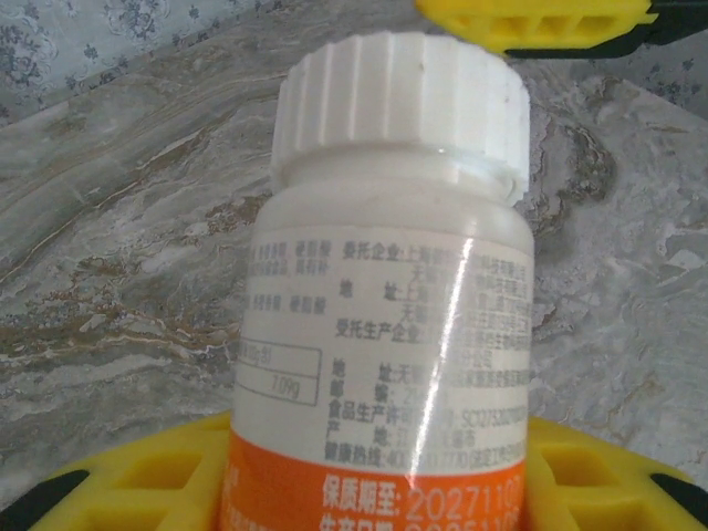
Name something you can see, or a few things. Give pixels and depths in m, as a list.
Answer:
- bottle (387, 310): 0.052 m

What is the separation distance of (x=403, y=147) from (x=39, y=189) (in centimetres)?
37.0

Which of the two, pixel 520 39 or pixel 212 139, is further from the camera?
pixel 212 139

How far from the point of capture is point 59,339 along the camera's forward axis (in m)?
0.27

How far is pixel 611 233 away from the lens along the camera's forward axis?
1.231 ft

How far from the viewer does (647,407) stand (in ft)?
0.95

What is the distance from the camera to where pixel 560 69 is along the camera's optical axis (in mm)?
512

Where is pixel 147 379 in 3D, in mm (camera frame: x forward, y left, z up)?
(261, 128, -69)

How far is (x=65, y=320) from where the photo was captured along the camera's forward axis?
274 mm

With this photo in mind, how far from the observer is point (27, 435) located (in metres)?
0.24

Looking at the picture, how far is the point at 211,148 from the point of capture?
371 millimetres

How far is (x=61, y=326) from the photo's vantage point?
27.1 centimetres

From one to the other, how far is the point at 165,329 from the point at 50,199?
0.481 ft

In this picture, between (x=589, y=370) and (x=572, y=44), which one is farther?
(x=589, y=370)

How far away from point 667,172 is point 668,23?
0.38 m

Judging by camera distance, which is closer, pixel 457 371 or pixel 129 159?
pixel 457 371

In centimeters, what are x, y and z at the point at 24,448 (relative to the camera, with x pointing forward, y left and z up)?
(23.3, 18.1, -9.9)

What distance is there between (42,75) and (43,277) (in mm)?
209
